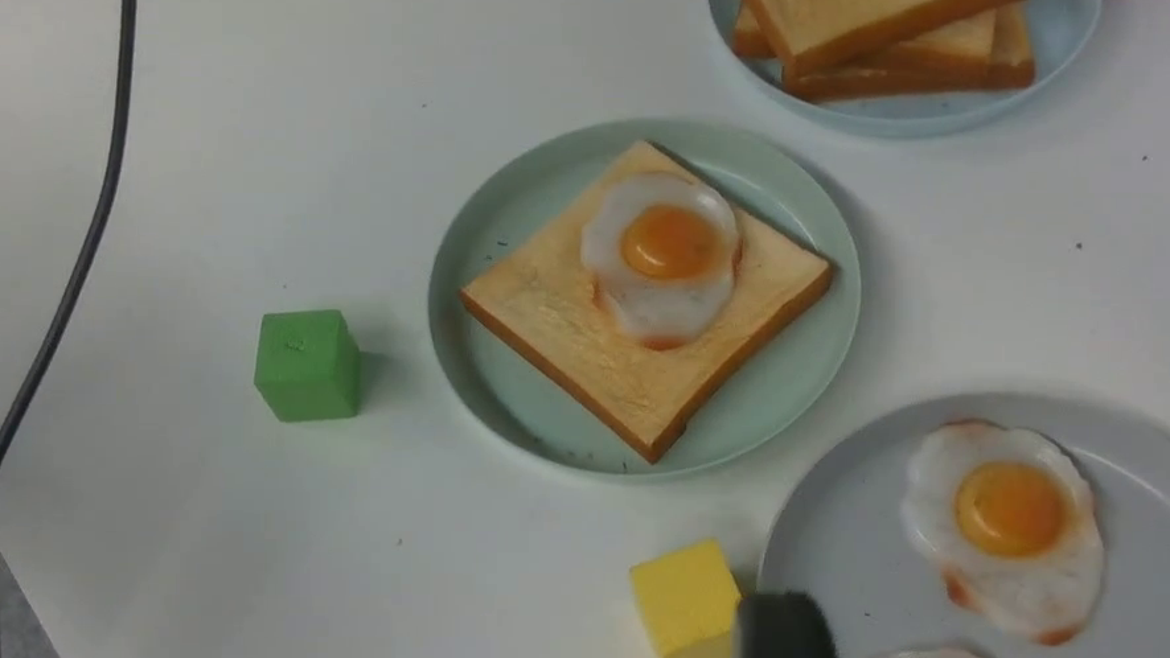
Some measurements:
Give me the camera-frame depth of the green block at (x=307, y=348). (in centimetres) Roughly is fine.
50 centimetres
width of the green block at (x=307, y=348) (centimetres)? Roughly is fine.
4 centimetres
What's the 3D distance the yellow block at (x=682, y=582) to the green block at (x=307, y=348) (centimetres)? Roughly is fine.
19 centimetres
